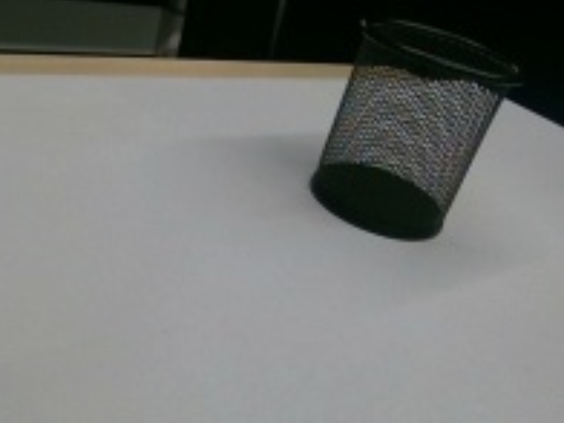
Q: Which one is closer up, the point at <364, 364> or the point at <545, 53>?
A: the point at <364, 364>
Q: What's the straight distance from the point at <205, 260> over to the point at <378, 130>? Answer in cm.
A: 12.1 cm
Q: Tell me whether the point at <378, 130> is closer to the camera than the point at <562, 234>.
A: yes
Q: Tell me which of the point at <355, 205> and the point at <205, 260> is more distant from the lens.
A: the point at <355, 205>
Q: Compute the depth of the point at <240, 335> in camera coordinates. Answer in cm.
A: 24.8 cm
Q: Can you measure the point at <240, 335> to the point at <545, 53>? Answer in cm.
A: 119.5 cm
